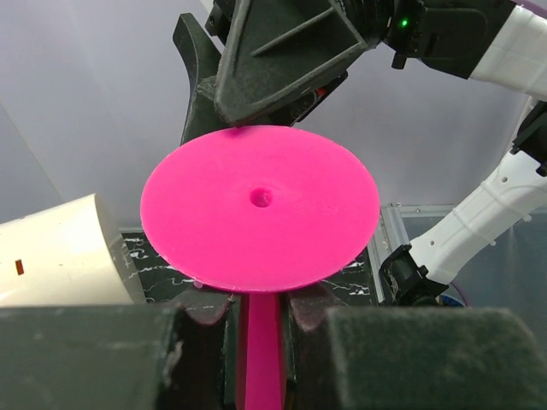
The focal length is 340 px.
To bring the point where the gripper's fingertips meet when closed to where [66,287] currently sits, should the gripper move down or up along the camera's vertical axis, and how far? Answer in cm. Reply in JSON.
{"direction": "down", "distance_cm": 8.7}

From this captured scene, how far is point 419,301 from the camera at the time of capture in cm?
47.4

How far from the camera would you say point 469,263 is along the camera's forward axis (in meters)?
0.64

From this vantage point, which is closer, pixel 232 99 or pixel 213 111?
pixel 232 99

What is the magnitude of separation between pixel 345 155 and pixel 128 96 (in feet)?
2.06

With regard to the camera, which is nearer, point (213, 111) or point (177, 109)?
point (213, 111)

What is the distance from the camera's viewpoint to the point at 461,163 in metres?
0.70

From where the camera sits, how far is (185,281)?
2.256 ft

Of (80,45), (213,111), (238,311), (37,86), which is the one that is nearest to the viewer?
(238,311)

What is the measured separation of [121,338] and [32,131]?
867 millimetres

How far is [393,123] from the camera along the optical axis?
2.112 feet

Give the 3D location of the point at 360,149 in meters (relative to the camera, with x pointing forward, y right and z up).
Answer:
(0.688, 0.191, 0.119)

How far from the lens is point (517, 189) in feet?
1.27

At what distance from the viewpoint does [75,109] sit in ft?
2.20

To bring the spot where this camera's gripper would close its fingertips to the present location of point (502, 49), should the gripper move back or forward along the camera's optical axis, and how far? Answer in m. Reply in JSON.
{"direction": "forward", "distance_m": 0.110}

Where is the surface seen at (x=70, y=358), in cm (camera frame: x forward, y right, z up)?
(3.0, -1.8, -1.4)

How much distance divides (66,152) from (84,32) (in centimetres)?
29.1

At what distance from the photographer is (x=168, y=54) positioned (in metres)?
0.58

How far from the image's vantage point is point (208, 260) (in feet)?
0.30

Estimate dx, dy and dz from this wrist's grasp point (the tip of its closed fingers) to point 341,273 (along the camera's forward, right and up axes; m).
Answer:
(0.510, 0.148, -0.112)

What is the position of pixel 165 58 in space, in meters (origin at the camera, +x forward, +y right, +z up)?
(0.584, -0.179, 0.262)

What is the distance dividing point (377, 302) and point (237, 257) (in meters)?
0.57

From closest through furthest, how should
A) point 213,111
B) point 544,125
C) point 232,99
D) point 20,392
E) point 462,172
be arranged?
point 20,392, point 232,99, point 213,111, point 544,125, point 462,172

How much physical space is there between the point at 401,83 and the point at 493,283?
0.40 m

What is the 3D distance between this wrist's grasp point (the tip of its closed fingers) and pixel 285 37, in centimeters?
9.6

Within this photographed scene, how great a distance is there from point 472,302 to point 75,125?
0.84 metres

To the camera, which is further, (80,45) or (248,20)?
(80,45)
